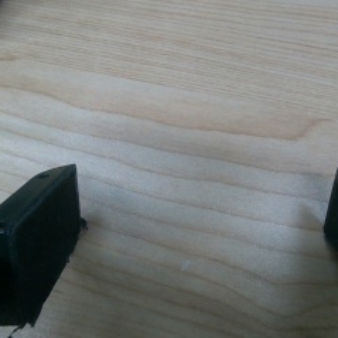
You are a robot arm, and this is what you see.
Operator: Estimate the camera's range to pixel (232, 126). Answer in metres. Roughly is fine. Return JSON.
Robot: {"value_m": 0.12}
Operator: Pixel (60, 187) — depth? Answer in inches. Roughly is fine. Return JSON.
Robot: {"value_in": 3}
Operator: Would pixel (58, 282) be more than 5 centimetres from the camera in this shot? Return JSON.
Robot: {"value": true}
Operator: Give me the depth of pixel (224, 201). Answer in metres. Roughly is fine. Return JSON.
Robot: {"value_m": 0.11}
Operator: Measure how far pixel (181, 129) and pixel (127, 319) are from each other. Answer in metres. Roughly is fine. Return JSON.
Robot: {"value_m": 0.07}
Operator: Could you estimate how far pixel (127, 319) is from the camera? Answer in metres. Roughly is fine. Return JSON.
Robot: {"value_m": 0.09}
